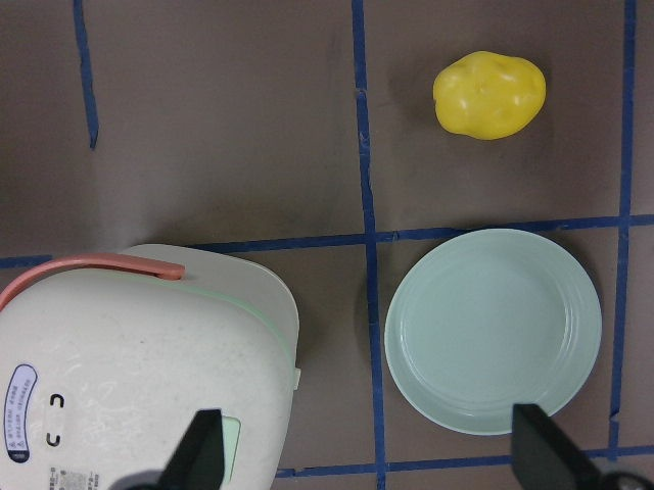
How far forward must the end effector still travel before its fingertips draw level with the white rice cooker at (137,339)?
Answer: Approximately 0.109 m
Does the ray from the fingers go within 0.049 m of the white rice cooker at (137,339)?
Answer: No
